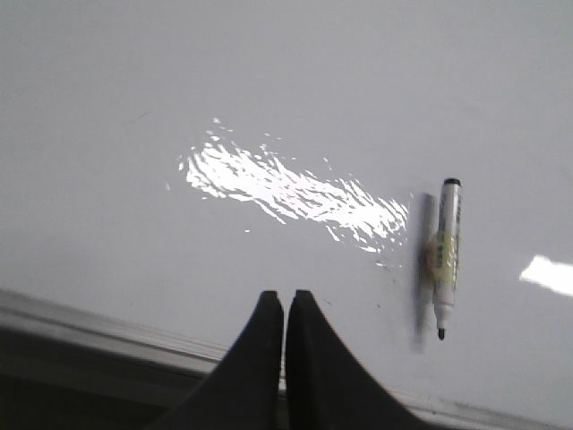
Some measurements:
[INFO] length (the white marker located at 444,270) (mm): 125
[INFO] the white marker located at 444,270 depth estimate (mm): 332
